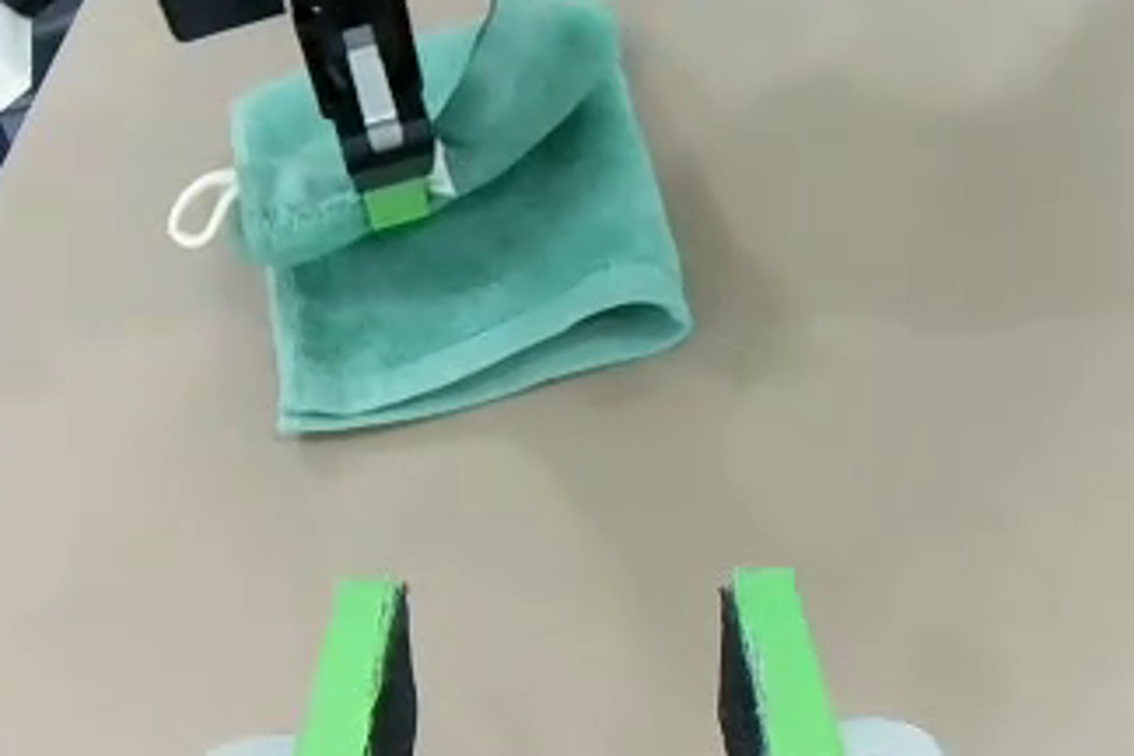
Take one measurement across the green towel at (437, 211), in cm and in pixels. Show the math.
Physical span ~ 16.3 cm
Endpoints: (257, 261), (646, 155)
Span in pixels = sqrt((646 - 257)**2 + (261 - 155)**2) = 403 px
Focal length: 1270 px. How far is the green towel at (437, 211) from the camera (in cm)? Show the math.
Depth = focal length * physical span / span in pixels = 1270 * 16.3 / 403 = 51.4 cm
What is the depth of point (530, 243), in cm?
50.6
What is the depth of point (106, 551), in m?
0.462
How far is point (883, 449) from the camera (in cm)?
44.2
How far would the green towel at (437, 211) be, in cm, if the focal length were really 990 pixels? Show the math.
Depth = focal length * physical span / span in pixels = 990 * 16.3 / 403 = 40.0 cm
